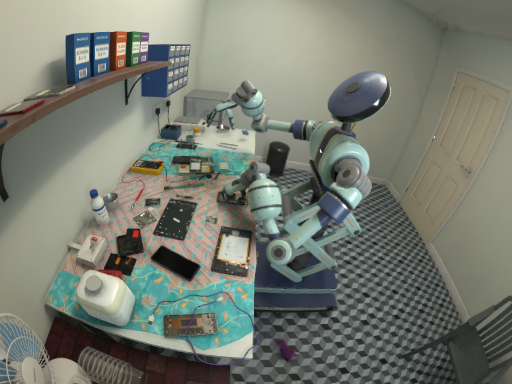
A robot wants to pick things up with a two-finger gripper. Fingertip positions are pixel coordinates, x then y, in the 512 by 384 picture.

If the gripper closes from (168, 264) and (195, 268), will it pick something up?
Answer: No

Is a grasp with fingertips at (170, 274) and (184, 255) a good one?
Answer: Yes

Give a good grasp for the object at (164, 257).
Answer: [[167, 272], [182, 253]]

